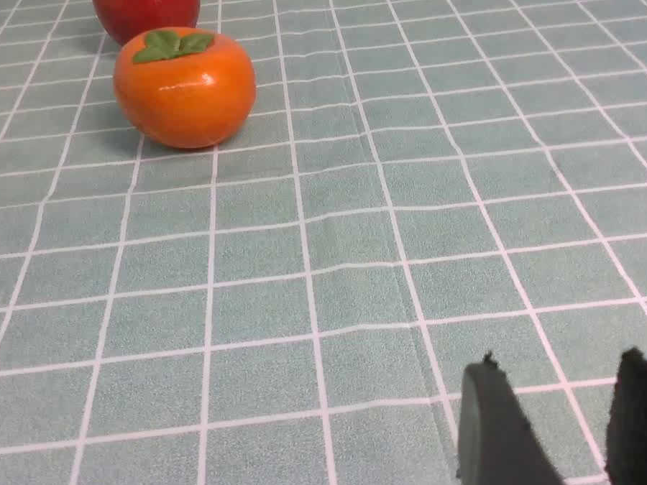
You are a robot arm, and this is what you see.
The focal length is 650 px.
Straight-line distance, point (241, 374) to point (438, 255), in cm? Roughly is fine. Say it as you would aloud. Twelve centimetres.
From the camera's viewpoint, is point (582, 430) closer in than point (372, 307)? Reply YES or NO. YES.
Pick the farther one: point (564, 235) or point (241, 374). Point (564, 235).
